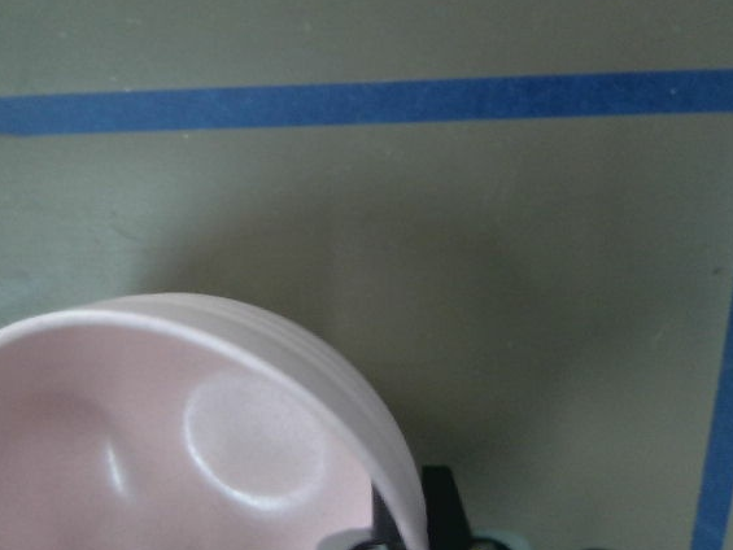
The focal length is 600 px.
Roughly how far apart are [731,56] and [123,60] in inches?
5.73

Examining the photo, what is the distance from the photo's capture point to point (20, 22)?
0.491ft

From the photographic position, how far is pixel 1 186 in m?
0.16

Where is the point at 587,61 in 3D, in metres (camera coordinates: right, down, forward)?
(0.052, -0.050, 0.143)

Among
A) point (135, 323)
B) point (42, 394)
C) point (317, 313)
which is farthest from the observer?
point (317, 313)

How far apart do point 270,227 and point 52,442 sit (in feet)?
0.25

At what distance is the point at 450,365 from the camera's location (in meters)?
0.17

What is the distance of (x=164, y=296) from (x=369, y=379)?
0.200 feet

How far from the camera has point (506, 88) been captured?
0.15 metres

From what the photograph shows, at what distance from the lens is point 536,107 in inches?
5.80

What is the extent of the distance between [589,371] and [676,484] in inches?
1.84

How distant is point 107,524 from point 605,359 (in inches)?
5.62

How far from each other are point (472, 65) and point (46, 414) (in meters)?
0.13

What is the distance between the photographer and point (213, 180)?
15.8cm

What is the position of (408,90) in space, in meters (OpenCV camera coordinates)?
(0.010, -0.045, 0.148)

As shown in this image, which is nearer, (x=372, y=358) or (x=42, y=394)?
(x=42, y=394)

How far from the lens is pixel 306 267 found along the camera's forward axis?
0.536 ft

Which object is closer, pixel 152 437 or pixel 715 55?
pixel 715 55

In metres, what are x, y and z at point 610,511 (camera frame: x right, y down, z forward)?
(0.074, 0.072, 0.181)

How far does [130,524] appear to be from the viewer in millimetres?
164

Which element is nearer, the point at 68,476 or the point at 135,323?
the point at 135,323

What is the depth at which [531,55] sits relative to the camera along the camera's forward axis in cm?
14.4

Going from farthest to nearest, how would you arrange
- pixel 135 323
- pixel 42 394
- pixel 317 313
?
pixel 317 313
pixel 42 394
pixel 135 323
